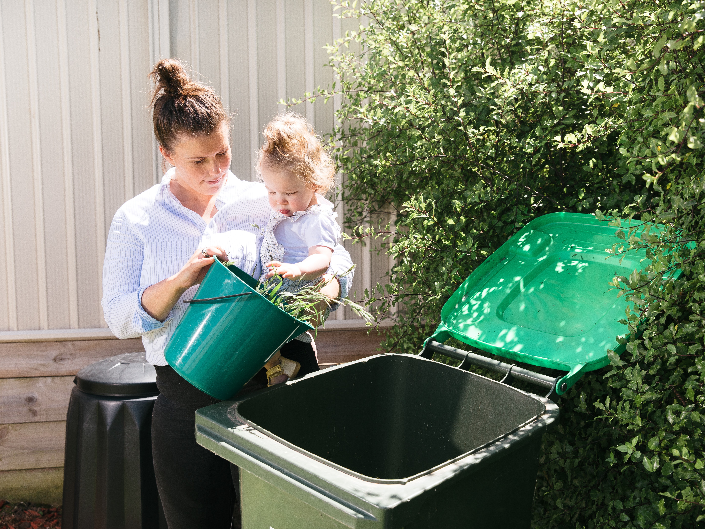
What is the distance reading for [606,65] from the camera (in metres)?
1.36

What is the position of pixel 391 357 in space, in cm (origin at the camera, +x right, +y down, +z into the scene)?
(10, 25, 155)

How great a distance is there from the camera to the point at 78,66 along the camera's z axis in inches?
93.7

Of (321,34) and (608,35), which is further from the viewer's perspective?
(321,34)

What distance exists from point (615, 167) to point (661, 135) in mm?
631

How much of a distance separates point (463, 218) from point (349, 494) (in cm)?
96

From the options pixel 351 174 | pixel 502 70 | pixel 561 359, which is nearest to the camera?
pixel 561 359

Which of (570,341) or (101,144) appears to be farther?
(101,144)

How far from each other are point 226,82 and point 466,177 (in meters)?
1.24

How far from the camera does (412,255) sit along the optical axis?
78.6 inches

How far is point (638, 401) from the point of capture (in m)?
1.13

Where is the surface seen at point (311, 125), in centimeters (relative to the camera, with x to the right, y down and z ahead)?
(-14, -46, 189)

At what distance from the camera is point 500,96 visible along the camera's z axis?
1586mm

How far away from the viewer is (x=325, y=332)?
8.77 feet

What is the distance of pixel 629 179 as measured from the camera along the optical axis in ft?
4.85

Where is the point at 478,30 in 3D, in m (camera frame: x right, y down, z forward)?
(0.38, -0.72, 1.76)

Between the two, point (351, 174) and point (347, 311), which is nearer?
point (351, 174)

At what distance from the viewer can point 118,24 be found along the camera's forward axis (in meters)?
2.38

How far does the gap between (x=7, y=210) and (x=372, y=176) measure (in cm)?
155

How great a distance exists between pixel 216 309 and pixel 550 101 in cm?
109

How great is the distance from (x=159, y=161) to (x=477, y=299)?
1586 mm

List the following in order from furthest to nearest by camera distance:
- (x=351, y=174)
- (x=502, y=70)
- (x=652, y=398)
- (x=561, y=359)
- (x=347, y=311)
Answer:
(x=347, y=311) → (x=351, y=174) → (x=502, y=70) → (x=561, y=359) → (x=652, y=398)

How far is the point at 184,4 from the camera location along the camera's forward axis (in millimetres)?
2422
